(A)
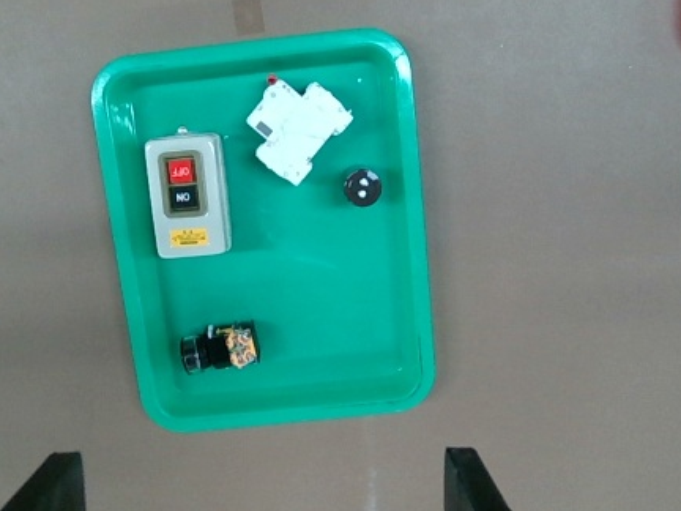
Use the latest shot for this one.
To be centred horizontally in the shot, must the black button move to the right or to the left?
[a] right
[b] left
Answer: a
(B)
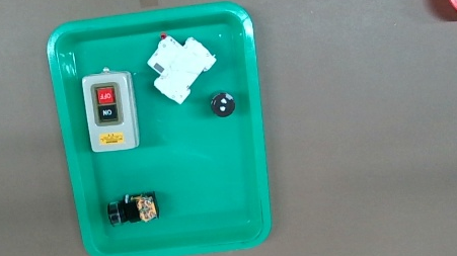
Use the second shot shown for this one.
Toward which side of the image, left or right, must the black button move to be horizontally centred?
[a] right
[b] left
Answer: a
